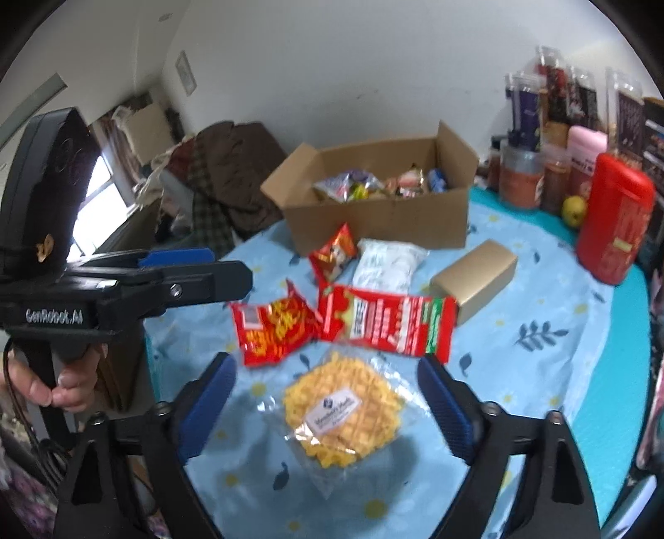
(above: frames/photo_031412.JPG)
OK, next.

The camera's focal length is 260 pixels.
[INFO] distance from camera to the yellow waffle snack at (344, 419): 158 millimetres
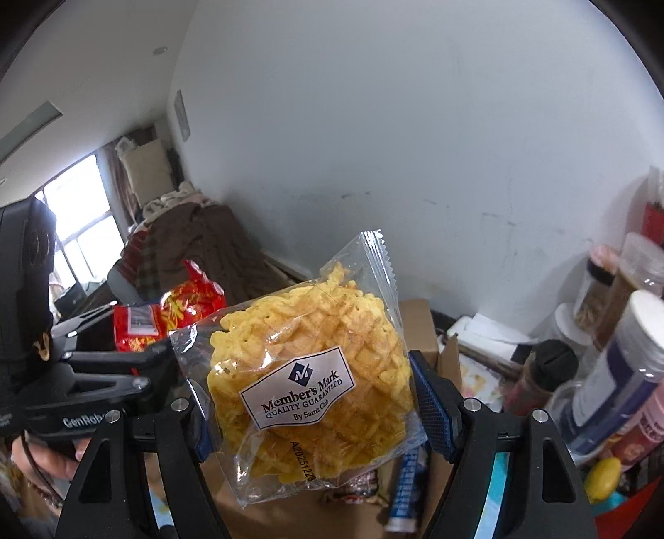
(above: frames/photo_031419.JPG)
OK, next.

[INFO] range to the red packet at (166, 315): 157 millimetres
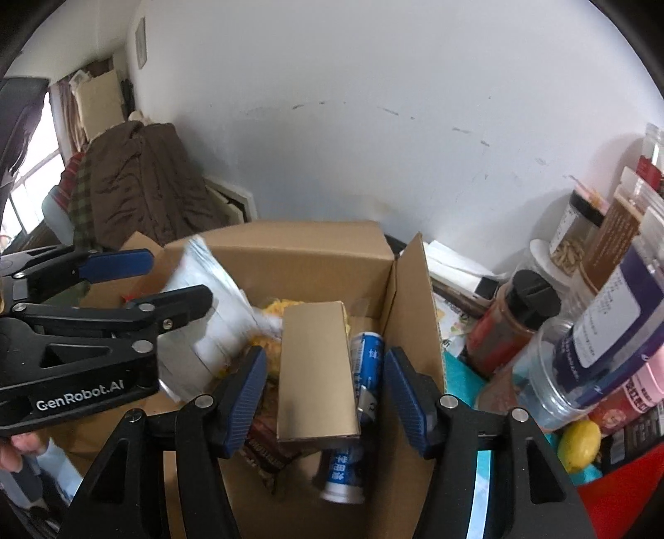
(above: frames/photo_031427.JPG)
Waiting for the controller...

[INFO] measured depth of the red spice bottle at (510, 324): 173 millimetres
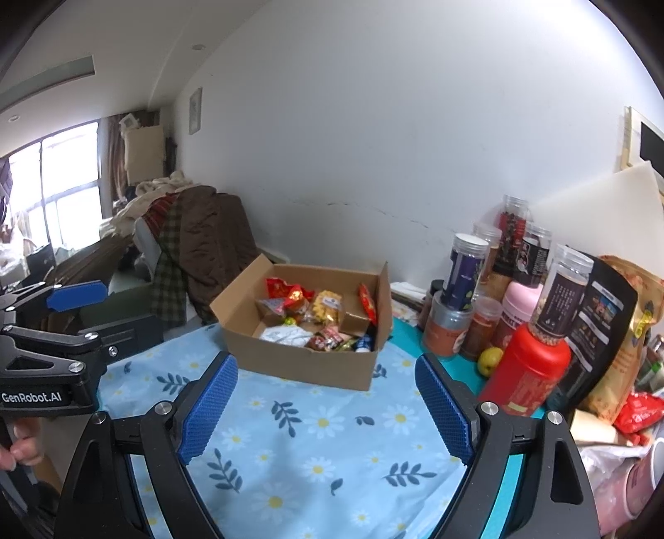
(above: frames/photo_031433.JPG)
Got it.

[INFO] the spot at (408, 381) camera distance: 382 millimetres
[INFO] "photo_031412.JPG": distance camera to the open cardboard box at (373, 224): 294 millimetres
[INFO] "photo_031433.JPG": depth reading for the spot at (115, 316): 755 millimetres
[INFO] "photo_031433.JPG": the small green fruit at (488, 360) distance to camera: 368 millimetres
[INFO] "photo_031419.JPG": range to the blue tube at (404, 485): 175 millimetres
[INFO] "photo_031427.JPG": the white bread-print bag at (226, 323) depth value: 163 millimetres
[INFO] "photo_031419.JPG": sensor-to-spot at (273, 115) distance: 567 millimetres
